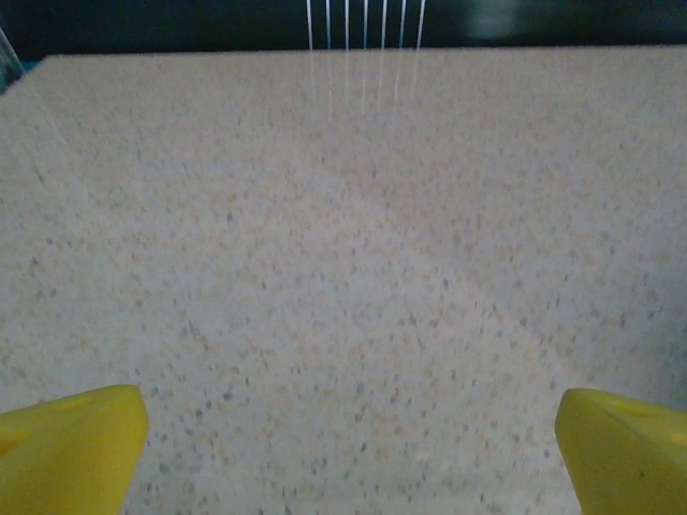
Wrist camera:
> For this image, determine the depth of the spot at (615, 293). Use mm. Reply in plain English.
In camera coordinates, the spot at (615, 293) has a depth of 202 millimeters.
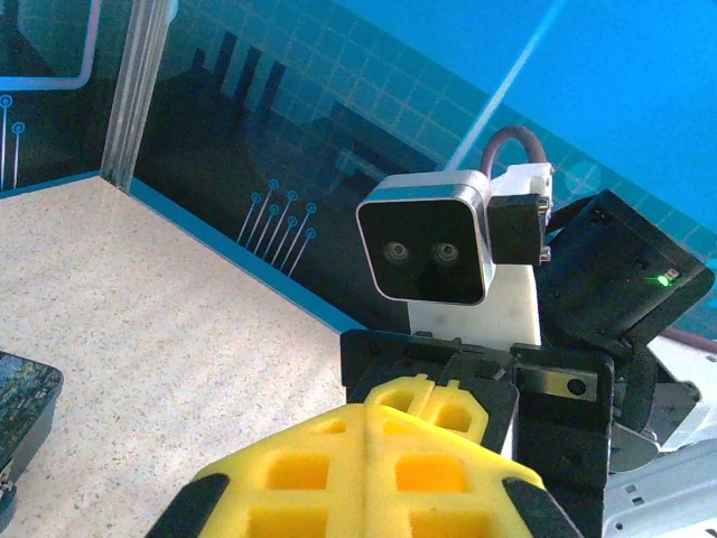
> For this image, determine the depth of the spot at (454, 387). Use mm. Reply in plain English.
In camera coordinates, the spot at (454, 387) has a depth of 139 millimeters.
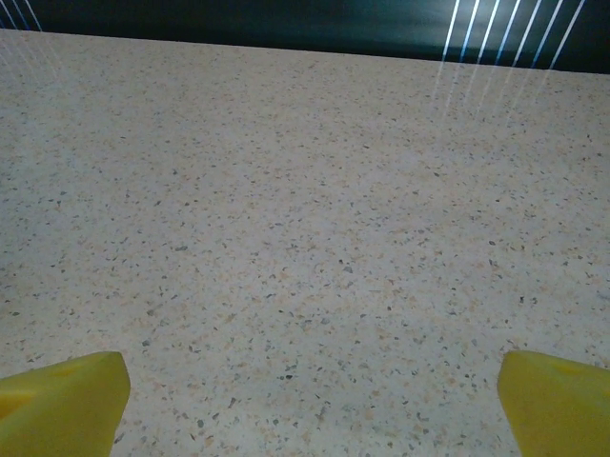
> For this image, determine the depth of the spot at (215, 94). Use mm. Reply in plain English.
In camera coordinates, the spot at (215, 94) has a depth of 348 millimeters.
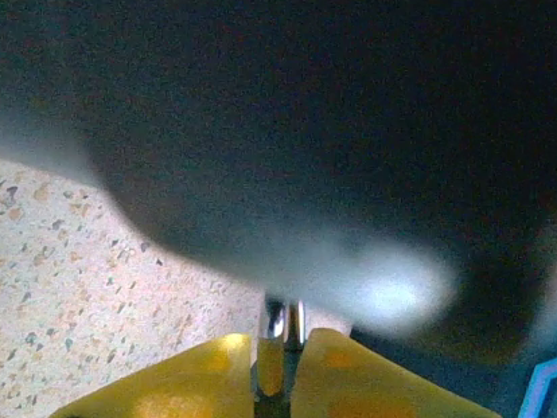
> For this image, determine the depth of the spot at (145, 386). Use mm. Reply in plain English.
In camera coordinates, the spot at (145, 386) has a depth of 72 millimeters.
